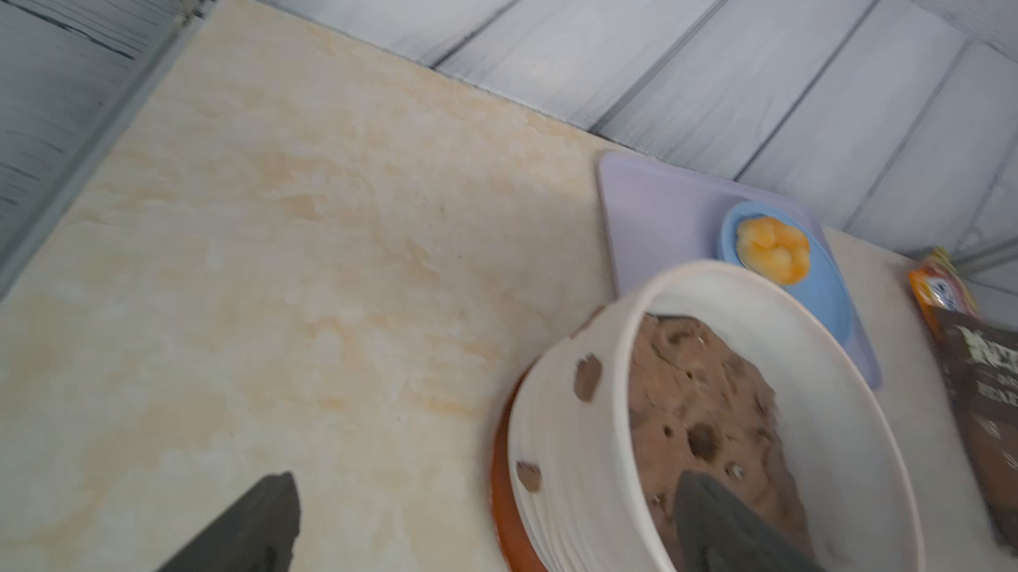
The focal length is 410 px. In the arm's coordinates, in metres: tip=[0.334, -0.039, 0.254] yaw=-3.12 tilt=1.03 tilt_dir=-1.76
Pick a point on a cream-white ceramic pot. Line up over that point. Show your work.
Cream-white ceramic pot: pixel (584, 517)
Going straight down, the gripper lands at: (359, 492)
Offset right in the picture ≈ 0.098 m
Offset up in the picture ≈ -0.011 m
Picture right, in the arm's axes = (cos(yaw), sin(yaw)) = (cos(-3.12), sin(-3.12)) = (-1.000, -0.022)
Picture up, in the arm's axes = (-sin(yaw), cos(yaw)) = (0.022, -1.000)
Move = offset right * picture right + offset up * picture up = 0.098 * (-1.000, -0.022) + (-0.011) * (0.022, -1.000) = (-0.098, 0.009) m
New position = tip + move = (0.334, -0.039) + (-0.098, 0.009) = (0.236, -0.030) m
Distance to move = sqrt((-0.098)^2 + 0.009^2) = 0.098 m
Already lined up (within 0.02 m)? 0.098 >= 0.02, so no
